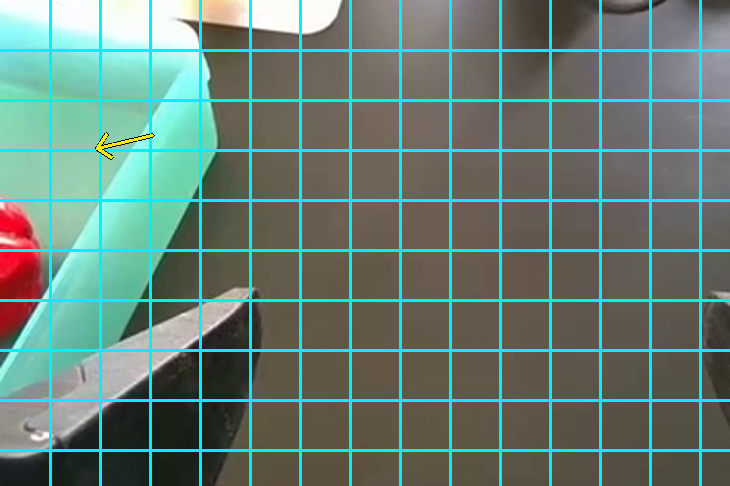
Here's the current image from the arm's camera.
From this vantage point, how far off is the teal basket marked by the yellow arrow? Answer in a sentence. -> Relative to the camera, the teal basket marked by the yellow arrow sits at a depth of 31.7 centimetres.
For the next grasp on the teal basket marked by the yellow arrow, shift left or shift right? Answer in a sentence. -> The teal basket marked by the yellow arrow lies to the gripper's left.
